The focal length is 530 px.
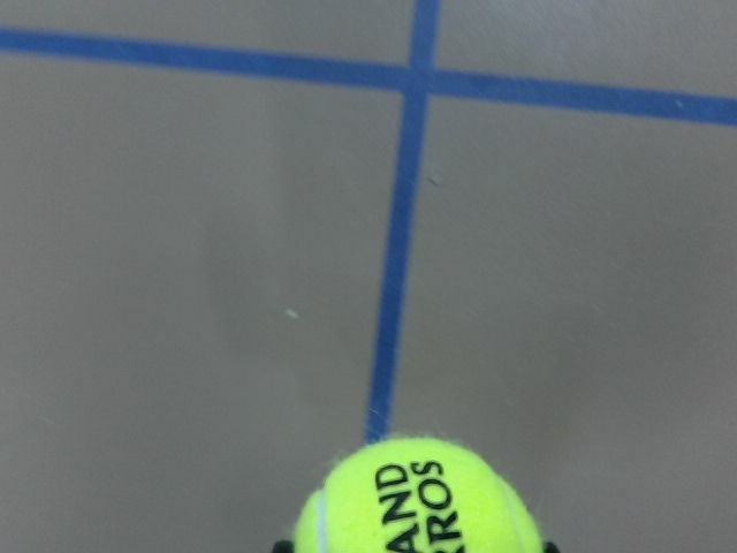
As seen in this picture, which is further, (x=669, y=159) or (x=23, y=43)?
(x=23, y=43)

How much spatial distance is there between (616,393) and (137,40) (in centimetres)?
24.4

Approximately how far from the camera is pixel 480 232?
8.45 inches

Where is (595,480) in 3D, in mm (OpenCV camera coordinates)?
(93, 85, 217)

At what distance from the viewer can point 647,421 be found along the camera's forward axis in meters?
0.21

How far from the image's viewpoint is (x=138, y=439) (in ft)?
0.78

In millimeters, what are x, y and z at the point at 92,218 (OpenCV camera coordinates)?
(-120, -24, 230)

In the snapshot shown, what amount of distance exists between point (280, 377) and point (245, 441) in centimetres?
3.3

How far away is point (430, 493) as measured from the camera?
0.13 meters

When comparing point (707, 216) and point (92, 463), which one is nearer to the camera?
point (707, 216)

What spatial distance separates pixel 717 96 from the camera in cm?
20.1

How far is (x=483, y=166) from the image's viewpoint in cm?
21.3

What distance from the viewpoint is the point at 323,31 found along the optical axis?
214 millimetres

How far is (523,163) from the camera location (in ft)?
0.69

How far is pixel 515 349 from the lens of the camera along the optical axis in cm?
21.7

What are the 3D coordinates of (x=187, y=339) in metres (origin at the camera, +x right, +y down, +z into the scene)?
(-0.079, 0.028, 0.230)

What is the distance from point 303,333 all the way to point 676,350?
0.15 m

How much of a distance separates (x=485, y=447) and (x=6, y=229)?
229 millimetres

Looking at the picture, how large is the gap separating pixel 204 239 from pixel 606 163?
0.545 feet

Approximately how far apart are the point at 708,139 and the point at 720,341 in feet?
0.26
